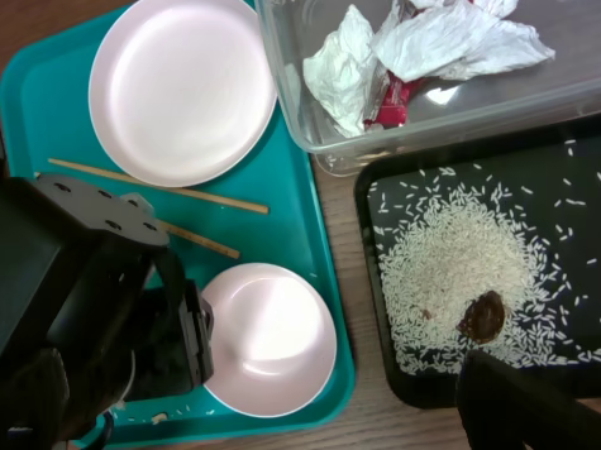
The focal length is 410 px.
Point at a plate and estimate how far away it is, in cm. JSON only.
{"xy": [272, 341], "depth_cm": 36.1}
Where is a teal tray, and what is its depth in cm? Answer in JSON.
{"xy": [281, 239], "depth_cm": 36.5}
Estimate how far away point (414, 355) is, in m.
0.33
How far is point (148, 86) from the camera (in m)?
0.40
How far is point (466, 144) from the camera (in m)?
0.33
